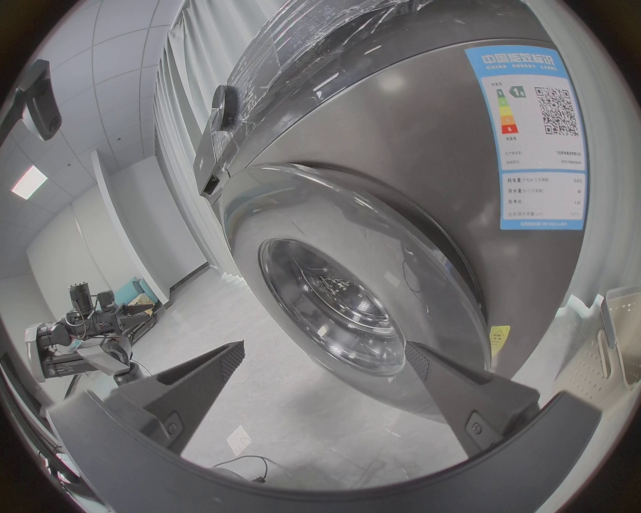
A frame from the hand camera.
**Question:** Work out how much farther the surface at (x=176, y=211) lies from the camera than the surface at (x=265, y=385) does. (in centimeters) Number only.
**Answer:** 192.0

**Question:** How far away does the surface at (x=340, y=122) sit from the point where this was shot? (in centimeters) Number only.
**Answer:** 10.9

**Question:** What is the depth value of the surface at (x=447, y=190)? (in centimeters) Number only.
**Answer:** 9.4

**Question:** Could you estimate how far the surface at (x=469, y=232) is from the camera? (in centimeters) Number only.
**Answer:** 9.7

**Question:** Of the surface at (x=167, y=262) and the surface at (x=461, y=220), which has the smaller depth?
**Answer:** surface at (x=461, y=220)

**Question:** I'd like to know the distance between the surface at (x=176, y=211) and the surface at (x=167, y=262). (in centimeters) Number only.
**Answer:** 96.4

